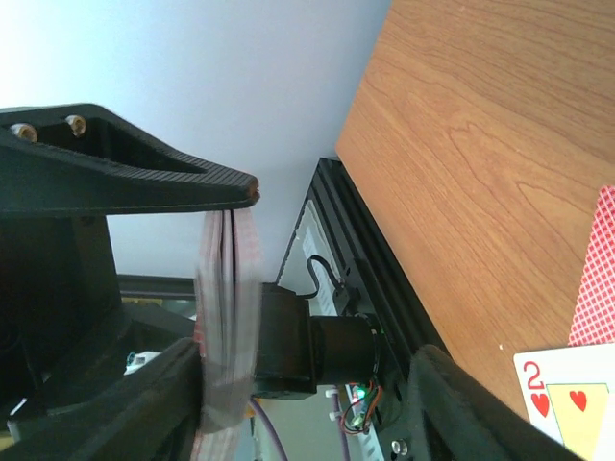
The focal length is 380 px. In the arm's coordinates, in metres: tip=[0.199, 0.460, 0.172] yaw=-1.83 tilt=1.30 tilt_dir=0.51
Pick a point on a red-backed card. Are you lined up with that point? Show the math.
Red-backed card: pixel (594, 312)
Going straight down, the gripper lands at: (312, 363)
Offset right in the image: about -0.029 m (as if seen from straight overhead; perspective puts the point's pixel right of the landing spot)
Offset up in the image: about 0.022 m
Image right, in the arm's axes = (cos(yaw), sin(yaw)) = (cos(-1.83), sin(-1.83)) = (-0.256, -0.967)
Image up, in the arm's axes = (-sin(yaw), cos(yaw)) = (0.967, -0.256)
Move = offset right * image right + offset up * image up = -0.029 * (-0.256, -0.967) + 0.022 * (0.967, -0.256) = (0.029, 0.022) m
New position = tip + move = (0.199, 0.460) + (0.029, 0.022) = (0.228, 0.482) m
Length of the move = sqrt(0.029^2 + 0.022^2) = 0.036 m
Lined up (within 0.02 m)? 0.036 >= 0.02, so no
